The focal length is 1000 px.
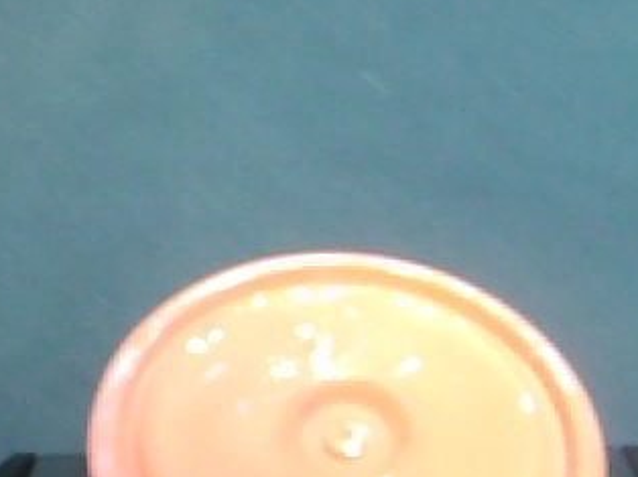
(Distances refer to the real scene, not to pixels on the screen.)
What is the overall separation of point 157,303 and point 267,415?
315 mm

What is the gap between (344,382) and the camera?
0.096m

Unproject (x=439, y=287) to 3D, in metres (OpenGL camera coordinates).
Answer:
(0.013, -0.005, -0.106)

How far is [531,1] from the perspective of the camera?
21.42 inches

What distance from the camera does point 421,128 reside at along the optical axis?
0.475 meters

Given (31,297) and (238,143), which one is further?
(238,143)

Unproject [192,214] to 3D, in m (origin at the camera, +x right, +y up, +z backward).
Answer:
(-0.054, 0.010, -0.434)

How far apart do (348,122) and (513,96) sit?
0.083m

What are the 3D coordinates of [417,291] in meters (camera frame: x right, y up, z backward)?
(0.010, -0.006, -0.105)

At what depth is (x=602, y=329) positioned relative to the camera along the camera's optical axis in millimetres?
400

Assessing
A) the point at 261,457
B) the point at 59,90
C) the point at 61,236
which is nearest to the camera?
the point at 261,457

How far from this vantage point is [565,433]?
0.302 ft

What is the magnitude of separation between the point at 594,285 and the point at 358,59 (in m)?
0.169

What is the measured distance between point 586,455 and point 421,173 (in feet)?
1.206

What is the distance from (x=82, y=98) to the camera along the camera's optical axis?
0.484 meters

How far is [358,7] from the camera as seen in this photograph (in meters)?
0.535

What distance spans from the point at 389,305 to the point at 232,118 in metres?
0.380

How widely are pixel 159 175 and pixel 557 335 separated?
18.4 centimetres

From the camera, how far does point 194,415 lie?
9.3 centimetres

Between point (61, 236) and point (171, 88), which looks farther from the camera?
point (171, 88)

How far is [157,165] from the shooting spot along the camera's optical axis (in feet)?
1.489

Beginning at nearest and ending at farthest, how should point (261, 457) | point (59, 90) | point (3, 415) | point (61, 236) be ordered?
point (261, 457), point (3, 415), point (61, 236), point (59, 90)

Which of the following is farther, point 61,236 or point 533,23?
point 533,23
